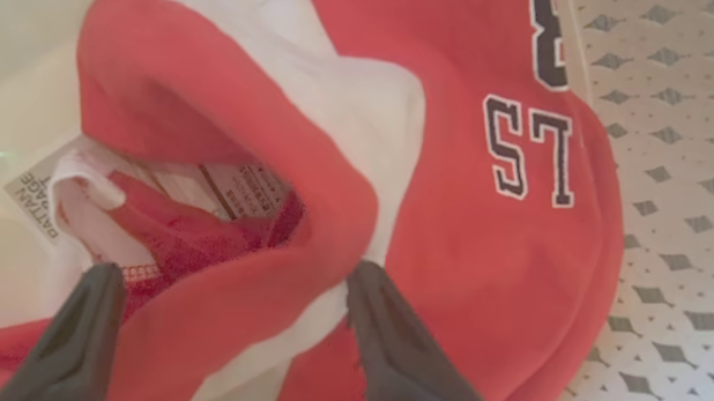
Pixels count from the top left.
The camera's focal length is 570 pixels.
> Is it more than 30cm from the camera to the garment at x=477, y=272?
no
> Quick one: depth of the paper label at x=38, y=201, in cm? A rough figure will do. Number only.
14
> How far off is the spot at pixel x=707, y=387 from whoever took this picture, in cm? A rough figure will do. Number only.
16
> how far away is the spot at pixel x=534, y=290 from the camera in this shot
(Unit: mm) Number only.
151
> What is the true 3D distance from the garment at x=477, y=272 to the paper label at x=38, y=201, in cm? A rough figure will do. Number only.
12
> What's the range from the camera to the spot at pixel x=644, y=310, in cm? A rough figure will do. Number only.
18
